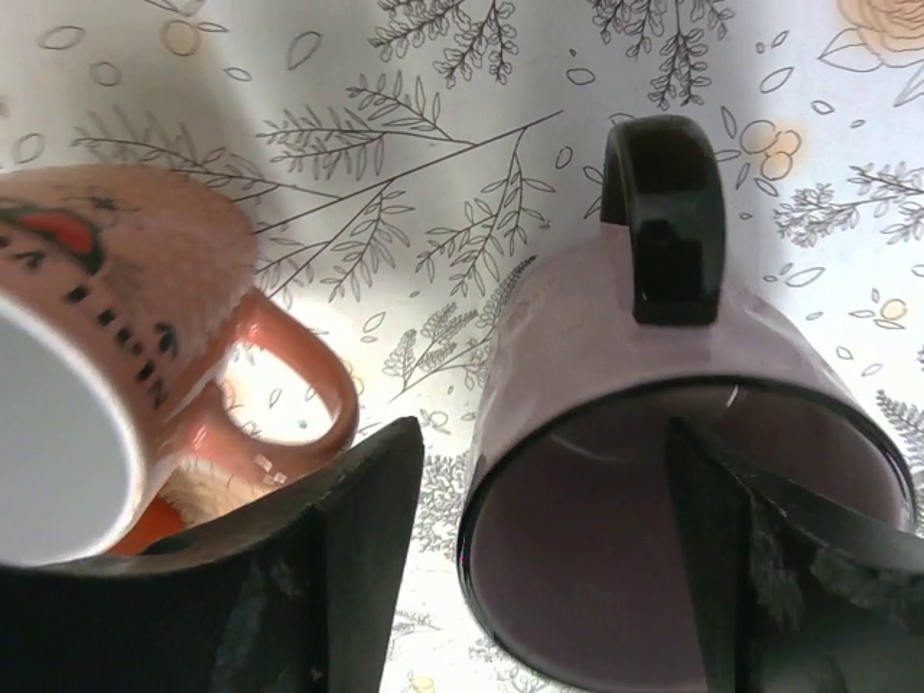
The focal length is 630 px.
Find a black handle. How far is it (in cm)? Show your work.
Pixel: (660, 201)
Endpoints: (663, 116), (663, 325)
Size in pixels = 325 - 116 = 209 px
Actual size ≈ 3.6 cm
Depth = focal length × actual size / size in pixels = 630 × 3.6 / 209 = 10.9 cm
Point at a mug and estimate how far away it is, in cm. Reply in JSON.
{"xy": [96, 303], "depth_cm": 10.1}
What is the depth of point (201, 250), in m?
0.138
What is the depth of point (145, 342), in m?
0.107
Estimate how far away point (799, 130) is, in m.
0.165
